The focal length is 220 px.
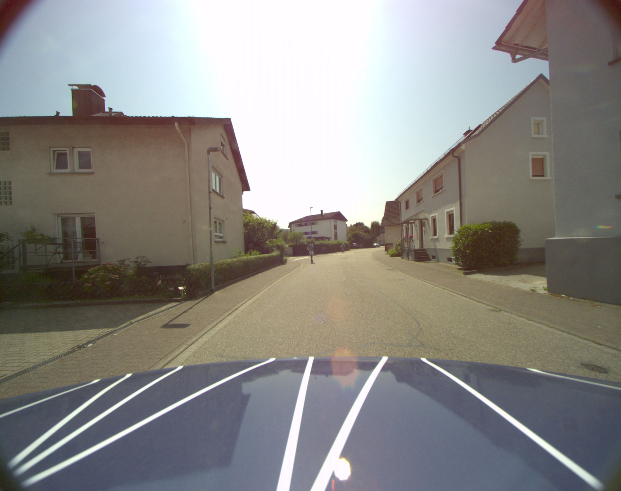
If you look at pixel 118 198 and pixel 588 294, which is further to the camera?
pixel 118 198

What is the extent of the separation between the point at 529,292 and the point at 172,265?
41.2 ft

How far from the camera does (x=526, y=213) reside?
11.1 m

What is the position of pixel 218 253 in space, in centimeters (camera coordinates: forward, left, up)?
(1205, 516, -29)

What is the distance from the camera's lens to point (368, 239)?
7906cm

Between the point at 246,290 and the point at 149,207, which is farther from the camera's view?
the point at 149,207

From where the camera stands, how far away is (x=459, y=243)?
33.5 feet

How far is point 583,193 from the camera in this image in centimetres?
493

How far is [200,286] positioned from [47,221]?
314 inches

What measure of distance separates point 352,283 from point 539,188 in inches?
438

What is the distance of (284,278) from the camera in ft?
36.8

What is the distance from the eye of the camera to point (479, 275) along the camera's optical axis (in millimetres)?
8999

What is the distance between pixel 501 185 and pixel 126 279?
16.4 m

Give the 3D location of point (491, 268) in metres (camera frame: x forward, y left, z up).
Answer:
(9.34, -7.70, -0.88)

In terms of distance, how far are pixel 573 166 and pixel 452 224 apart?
26.5 feet

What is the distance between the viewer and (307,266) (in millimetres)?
16610

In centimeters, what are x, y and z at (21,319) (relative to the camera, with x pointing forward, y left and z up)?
(554, 738, -181)

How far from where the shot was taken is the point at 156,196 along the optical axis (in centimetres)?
922

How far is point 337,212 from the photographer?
217 feet

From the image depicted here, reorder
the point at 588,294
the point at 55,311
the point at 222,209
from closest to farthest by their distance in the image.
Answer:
the point at 588,294 → the point at 55,311 → the point at 222,209

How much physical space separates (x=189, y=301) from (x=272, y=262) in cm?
897

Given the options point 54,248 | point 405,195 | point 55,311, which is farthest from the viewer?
point 405,195

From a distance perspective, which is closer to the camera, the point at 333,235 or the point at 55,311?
the point at 55,311
